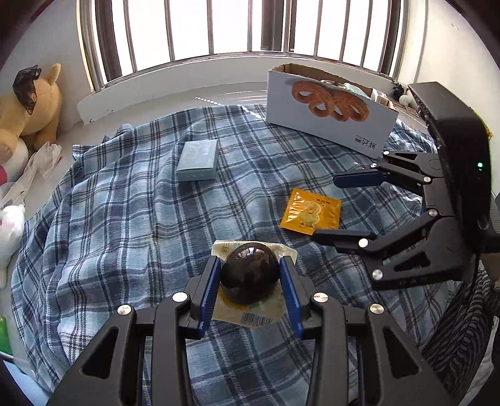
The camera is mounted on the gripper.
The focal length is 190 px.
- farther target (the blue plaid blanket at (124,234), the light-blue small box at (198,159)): light-blue small box
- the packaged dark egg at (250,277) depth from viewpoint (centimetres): 11.0
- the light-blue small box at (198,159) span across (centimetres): 4.9
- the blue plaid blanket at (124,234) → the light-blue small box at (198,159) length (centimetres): 12.2
